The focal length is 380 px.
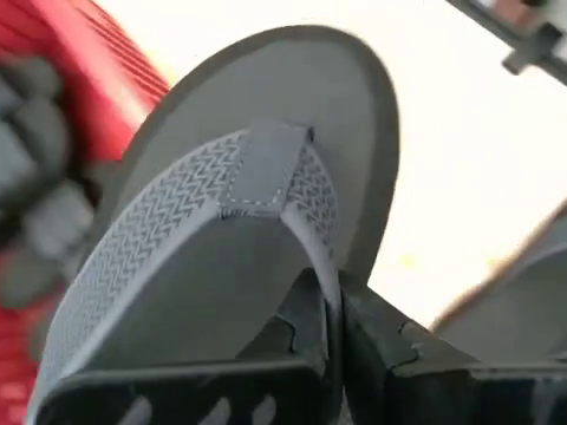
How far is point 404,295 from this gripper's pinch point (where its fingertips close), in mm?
319

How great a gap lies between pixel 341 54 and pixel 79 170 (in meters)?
0.48

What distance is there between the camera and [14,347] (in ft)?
1.70

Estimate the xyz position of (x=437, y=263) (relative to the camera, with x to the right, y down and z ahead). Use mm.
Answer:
(160, 53, 391)

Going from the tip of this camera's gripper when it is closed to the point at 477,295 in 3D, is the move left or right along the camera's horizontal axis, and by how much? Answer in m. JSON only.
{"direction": "right", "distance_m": 0.176}

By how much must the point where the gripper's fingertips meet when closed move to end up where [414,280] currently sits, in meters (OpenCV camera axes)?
(0.124, 0.051, 0.289)

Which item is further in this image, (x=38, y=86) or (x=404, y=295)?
(x=38, y=86)

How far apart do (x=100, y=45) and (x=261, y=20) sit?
23.2 centimetres

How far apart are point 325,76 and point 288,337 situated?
0.12 metres

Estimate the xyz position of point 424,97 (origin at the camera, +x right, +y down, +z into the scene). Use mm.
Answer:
(153, -125, 410)

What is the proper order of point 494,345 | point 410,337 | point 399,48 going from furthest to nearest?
1. point 399,48
2. point 494,345
3. point 410,337

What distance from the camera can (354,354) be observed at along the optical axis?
0.08 m

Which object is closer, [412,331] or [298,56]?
[412,331]

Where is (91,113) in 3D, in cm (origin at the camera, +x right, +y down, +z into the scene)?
(-27.9, -14.3, 56.4)

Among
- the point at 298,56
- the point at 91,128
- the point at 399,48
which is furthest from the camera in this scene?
the point at 91,128

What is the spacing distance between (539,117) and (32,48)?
660 mm

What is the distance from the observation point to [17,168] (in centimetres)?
48.0

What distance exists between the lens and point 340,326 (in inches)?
3.45

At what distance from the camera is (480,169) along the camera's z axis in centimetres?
38.6

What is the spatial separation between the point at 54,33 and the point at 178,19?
194mm

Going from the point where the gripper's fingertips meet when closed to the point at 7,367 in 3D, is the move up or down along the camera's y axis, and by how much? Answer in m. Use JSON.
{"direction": "down", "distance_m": 0.179}

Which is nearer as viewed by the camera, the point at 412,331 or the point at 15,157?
the point at 412,331

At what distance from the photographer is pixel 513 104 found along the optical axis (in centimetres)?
38.0

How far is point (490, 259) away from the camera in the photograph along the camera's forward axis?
0.38 meters

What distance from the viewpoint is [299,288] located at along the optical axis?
90 millimetres

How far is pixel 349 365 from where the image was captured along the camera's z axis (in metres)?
0.08

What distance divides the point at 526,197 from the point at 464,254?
81 mm
